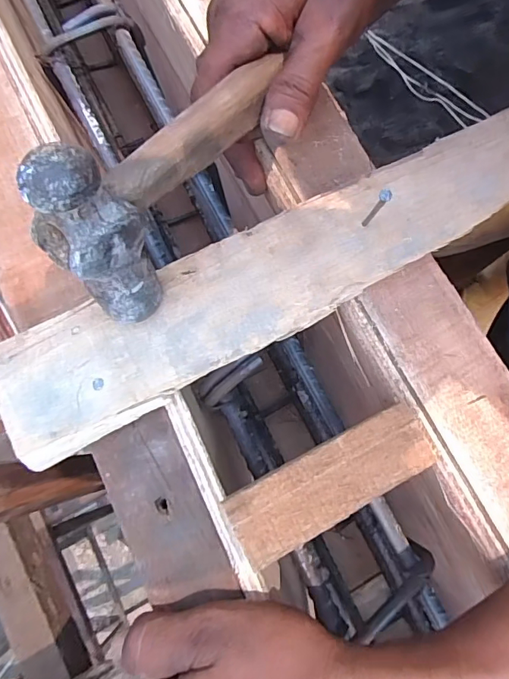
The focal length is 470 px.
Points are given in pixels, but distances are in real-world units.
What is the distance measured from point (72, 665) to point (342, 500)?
1.848 ft

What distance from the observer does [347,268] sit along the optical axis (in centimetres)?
25.1

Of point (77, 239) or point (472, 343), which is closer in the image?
point (77, 239)

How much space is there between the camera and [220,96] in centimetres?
21.0

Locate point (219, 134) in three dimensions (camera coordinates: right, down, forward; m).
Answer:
(-0.016, -0.096, 0.212)

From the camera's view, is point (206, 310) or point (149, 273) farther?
point (206, 310)

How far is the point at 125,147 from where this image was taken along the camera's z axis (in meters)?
0.703

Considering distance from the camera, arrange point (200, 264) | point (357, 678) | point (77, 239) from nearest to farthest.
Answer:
point (77, 239), point (357, 678), point (200, 264)

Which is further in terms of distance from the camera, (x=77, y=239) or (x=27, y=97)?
(x=27, y=97)

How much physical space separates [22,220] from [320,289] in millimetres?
182

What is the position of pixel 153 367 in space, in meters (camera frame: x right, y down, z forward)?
(-0.051, 0.013, 0.249)

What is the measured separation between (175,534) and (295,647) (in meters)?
0.079

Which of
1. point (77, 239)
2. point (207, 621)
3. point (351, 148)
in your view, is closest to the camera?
point (77, 239)

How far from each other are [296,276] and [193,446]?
0.352ft

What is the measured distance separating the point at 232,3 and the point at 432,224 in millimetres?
152

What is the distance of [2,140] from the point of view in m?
0.293

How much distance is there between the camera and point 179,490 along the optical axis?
261 millimetres

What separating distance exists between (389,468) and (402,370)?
0.189 ft

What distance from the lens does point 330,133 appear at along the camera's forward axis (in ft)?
0.941

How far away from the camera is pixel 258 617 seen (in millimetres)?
223

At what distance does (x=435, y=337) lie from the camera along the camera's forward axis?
264 mm

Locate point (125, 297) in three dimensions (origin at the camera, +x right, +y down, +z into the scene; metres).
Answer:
(-0.059, -0.020, 0.220)

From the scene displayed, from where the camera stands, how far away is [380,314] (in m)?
0.266
